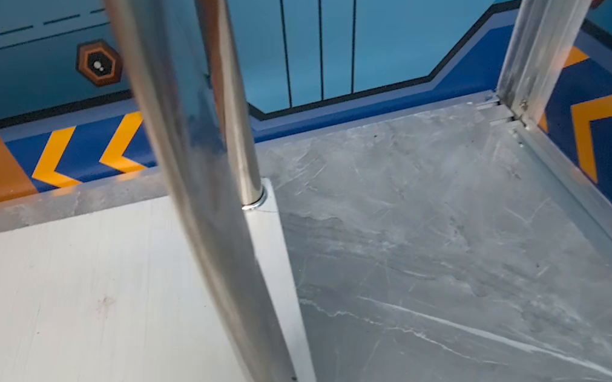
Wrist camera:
I need to know which is nearer the camera, the point at (x=163, y=300) or the point at (x=577, y=327). Use a full sentence.
=> Checking the point at (x=163, y=300) against the point at (x=577, y=327), the one with less depth is the point at (x=163, y=300).
What's the distance to the point at (x=568, y=342) from the camera position? Use a full sentence.
=> In camera coordinates, the point at (x=568, y=342) has a depth of 0.302 meters.
I need the depth offset of the point at (x=485, y=210) relative to the point at (x=125, y=217), please. Use a full sentence.
=> The additional distance from the camera to the point at (x=485, y=210), beyond the point at (x=125, y=217), is 0.073 meters.
From the camera, how far is the point at (x=23, y=240)? Use a full sentence.
=> The estimated depth of the point at (x=23, y=240) from the camera is 0.302 meters.
Could you estimate how far the point at (x=98, y=226) is from the camera? Use a full sentence.
=> The point at (x=98, y=226) appears at a camera distance of 0.309 meters.
